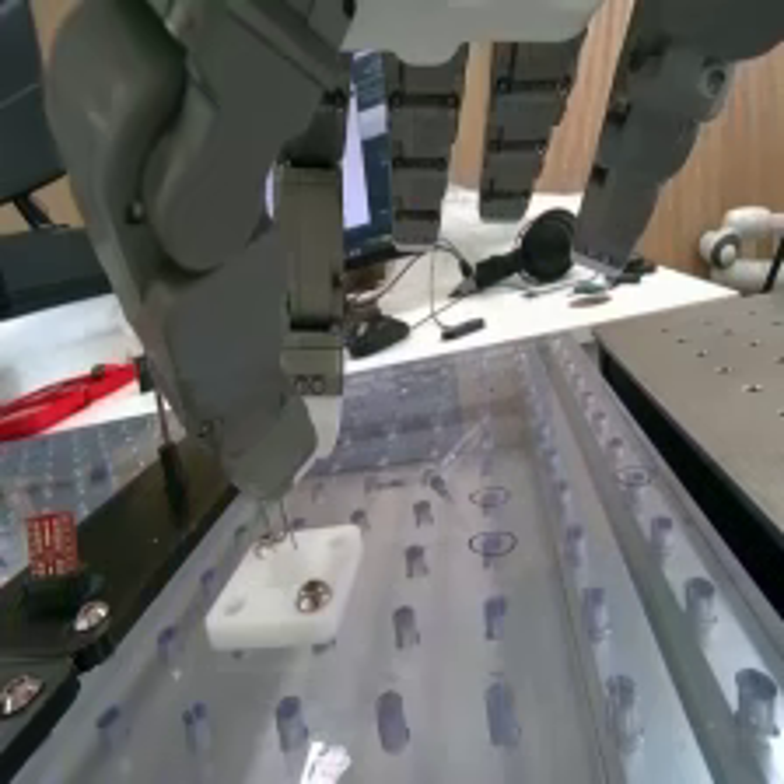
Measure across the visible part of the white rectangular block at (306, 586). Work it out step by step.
True size ~ 4.1 cm
Opposite edges: (222, 592), (352, 584)
Size in pixels = sqrt((352 - 222)**2 + (592 - 584)**2) = 130 px
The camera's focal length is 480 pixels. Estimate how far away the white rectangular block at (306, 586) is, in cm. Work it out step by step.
Depth = focal length * true size / size in pixels = 480 * 4.1 / 130 = 15.1 cm
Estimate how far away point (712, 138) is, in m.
2.214
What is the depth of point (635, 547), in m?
0.139
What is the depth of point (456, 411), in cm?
26.4
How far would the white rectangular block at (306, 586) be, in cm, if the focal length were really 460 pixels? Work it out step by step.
Depth = focal length * true size / size in pixels = 460 * 4.1 / 130 = 14.5 cm
